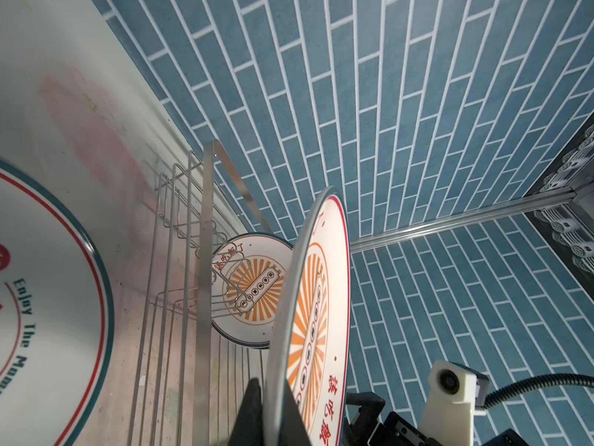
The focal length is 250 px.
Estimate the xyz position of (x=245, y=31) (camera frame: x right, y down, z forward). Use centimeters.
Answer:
(-8.2, -27.3, 40.1)

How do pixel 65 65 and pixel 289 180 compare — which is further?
pixel 289 180

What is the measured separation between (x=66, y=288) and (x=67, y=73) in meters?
0.218

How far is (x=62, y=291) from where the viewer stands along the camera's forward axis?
0.172 metres

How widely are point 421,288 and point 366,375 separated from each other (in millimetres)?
304

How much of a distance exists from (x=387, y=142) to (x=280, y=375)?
62.0 centimetres

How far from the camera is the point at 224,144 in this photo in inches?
21.20

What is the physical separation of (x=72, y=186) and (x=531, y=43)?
0.714m

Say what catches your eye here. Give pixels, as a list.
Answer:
- orange sunburst plate (320, 309)

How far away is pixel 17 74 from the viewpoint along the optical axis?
0.198 metres

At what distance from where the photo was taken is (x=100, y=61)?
303mm

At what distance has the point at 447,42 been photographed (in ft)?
1.558

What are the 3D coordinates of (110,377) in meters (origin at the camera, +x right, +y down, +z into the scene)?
(-0.176, 0.136, 0.205)

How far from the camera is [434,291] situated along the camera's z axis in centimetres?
81.1

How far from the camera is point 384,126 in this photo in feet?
1.908

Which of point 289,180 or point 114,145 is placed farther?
point 289,180

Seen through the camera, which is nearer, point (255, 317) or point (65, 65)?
point (65, 65)

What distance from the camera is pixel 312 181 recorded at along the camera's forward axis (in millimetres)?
670
